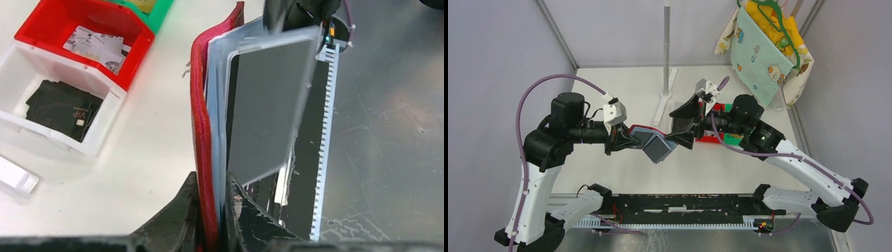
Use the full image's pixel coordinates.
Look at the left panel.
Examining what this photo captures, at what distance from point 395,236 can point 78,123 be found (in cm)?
54.4

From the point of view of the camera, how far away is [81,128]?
50.2 centimetres

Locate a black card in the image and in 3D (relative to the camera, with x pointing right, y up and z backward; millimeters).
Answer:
(59, 107), at (-265, 29, -511)

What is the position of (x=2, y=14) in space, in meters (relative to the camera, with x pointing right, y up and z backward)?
(-0.407, 0.207, -0.582)

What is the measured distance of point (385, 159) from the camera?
556 mm

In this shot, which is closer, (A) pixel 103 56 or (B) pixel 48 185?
(B) pixel 48 185

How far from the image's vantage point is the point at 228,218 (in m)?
0.09

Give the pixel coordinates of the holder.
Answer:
[201,107]

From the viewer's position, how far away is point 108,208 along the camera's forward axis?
0.48m

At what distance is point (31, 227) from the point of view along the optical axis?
0.46 m

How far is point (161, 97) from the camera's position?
0.55 meters

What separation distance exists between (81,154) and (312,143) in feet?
1.26

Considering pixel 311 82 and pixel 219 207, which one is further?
pixel 311 82

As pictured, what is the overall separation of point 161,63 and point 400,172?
0.46 m

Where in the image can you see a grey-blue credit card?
[268, 100]

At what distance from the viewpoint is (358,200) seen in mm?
523

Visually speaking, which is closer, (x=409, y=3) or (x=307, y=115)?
(x=307, y=115)

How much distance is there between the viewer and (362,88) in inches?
23.79

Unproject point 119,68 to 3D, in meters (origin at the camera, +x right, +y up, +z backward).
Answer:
(-0.180, 0.100, -0.552)

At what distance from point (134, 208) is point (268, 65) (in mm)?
397
